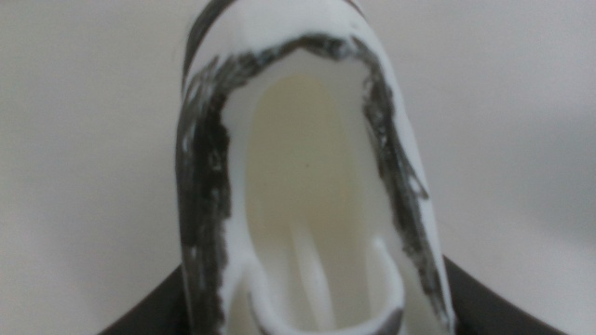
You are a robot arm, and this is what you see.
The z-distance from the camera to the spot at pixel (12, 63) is 14 centimetres.
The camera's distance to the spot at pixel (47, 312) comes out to 17 centimetres.
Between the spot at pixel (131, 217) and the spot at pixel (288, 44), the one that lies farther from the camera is the spot at pixel (131, 217).
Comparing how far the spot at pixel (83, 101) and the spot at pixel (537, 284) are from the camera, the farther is the spot at pixel (537, 284).
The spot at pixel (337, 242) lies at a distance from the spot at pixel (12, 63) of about 13 centimetres.
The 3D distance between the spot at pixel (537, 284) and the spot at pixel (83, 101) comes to 21 centimetres.
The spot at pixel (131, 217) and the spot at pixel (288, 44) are 10 centimetres apart.
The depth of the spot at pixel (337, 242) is 11 centimetres.
